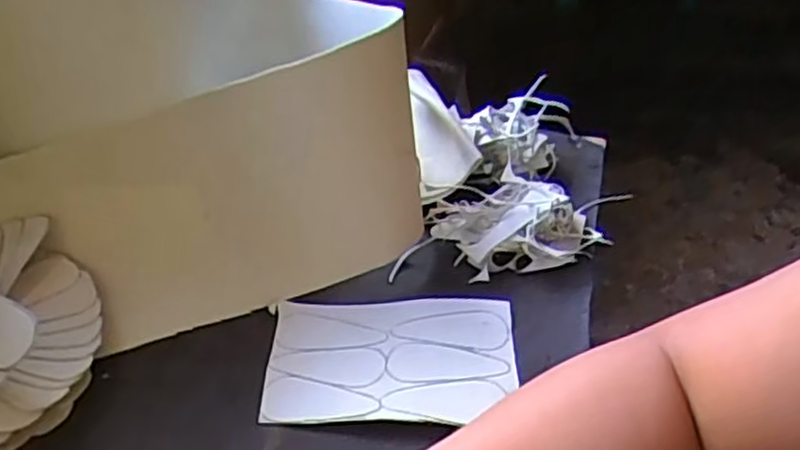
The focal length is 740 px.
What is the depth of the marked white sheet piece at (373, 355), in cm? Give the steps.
Opposite edges: (266, 366), (517, 366)
Real size ≈ 15.3 cm
Apparent size = 517 - 266 = 251 px
Distance from the camera = focal length · real size / apparent size = 740 · 15.3 / 251 = 45.1 cm
